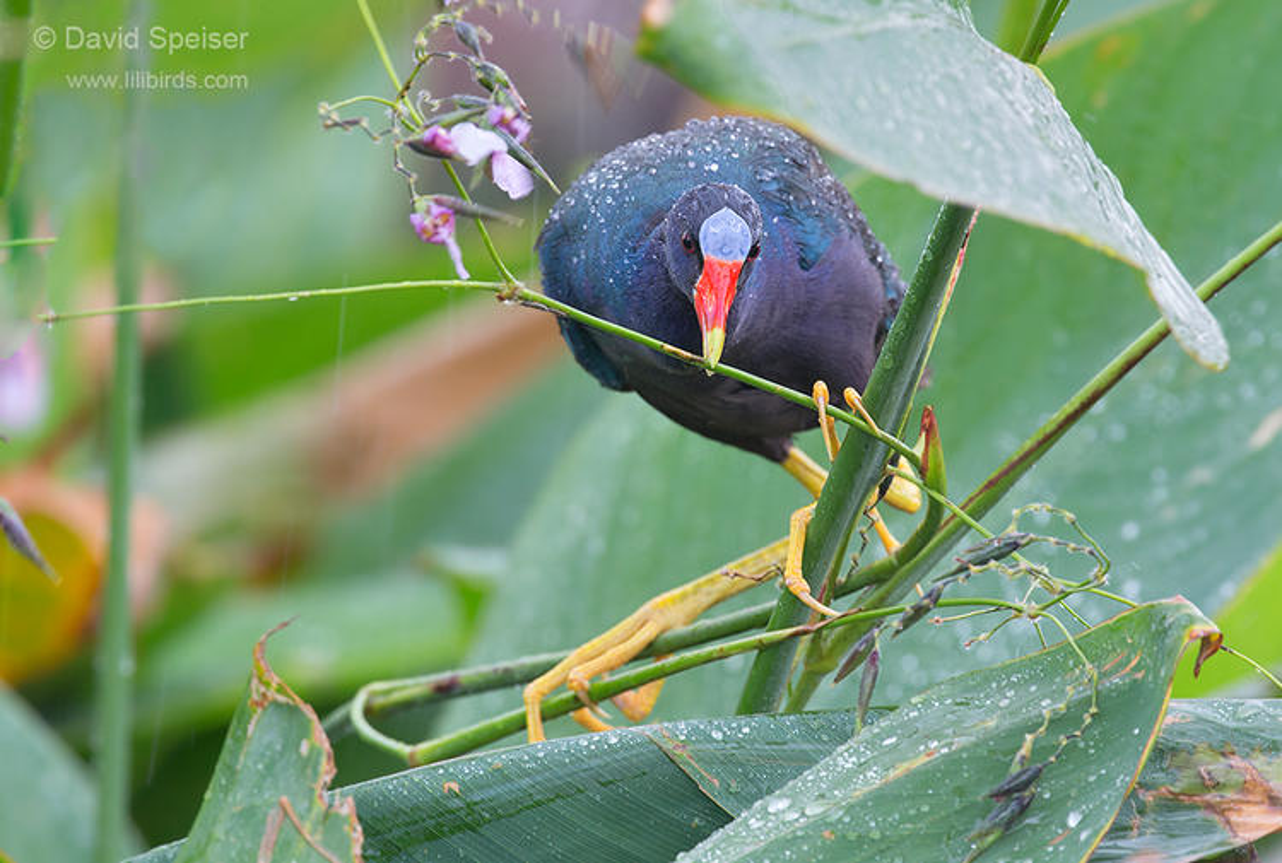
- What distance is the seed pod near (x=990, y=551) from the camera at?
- 42.4 centimeters.
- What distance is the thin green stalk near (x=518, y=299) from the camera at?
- 42.6 centimeters.
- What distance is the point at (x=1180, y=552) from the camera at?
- 60.8 centimeters.
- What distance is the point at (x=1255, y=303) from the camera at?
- 61.9 centimeters.
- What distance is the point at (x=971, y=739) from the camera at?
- 43.6 centimeters.
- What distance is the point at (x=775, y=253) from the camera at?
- 58.3 centimeters.
